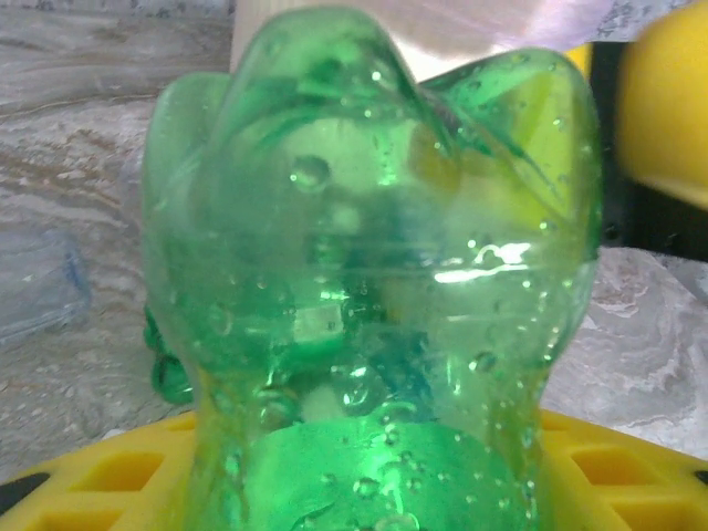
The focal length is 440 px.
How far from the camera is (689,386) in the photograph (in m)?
0.43

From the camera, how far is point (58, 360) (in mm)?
233

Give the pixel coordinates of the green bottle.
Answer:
(376, 278)

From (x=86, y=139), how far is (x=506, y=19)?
0.31 m

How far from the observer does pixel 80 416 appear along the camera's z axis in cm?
22.1

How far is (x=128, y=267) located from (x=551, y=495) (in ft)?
0.93

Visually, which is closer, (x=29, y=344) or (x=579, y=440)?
(x=579, y=440)

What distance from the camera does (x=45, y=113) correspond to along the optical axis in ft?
1.08

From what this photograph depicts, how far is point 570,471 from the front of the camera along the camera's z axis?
0.06 metres

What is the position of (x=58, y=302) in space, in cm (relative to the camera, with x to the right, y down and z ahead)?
(-16.4, 2.0, 23.4)

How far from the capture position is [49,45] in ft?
1.23

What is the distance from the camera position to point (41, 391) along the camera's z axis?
0.22 metres

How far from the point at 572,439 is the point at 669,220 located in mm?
94

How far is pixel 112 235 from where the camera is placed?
290 mm

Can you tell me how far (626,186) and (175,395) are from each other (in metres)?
0.21

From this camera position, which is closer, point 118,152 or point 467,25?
point 467,25

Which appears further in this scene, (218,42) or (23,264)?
(218,42)

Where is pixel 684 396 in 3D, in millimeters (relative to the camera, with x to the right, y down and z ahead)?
(317, 127, 418)
